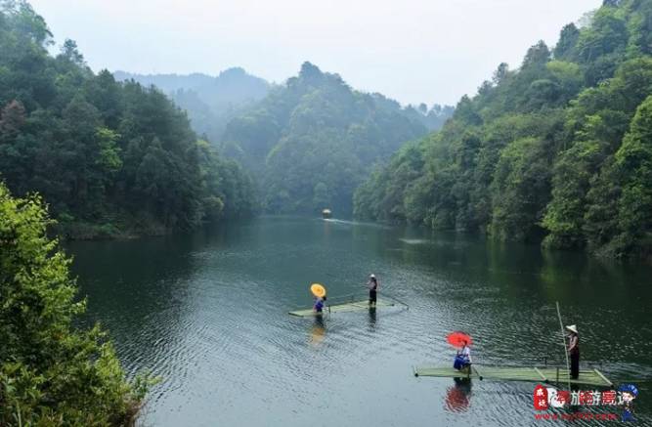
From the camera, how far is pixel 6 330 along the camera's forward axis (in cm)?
1344

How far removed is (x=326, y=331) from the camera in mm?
29750

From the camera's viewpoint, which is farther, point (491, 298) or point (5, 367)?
point (491, 298)

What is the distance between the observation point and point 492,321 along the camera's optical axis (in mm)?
31844

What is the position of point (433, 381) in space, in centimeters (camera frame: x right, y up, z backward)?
(419, -656, -2216)

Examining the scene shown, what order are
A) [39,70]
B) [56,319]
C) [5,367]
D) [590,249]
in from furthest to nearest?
[39,70], [590,249], [56,319], [5,367]

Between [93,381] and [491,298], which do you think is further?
[491,298]

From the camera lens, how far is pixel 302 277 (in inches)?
1880

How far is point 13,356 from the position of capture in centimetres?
1343

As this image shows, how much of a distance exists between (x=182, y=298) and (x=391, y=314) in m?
13.9

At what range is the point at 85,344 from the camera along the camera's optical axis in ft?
47.5

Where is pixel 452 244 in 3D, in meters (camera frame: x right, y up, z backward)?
(16.78, -4.16, -75.62)

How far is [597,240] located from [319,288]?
1641 inches

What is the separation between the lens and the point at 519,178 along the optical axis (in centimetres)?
7644

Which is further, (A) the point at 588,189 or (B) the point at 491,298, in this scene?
(A) the point at 588,189

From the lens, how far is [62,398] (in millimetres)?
13539

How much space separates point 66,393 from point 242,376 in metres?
9.91

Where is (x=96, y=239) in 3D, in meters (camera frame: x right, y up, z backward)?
(-28.42, -3.27, -70.31)

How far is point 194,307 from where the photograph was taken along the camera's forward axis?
116 feet

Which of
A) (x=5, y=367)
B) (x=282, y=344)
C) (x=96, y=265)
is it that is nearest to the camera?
(x=5, y=367)

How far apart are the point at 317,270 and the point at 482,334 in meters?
24.3

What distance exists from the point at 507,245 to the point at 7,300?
68.1 meters

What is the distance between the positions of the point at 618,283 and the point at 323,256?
29588mm
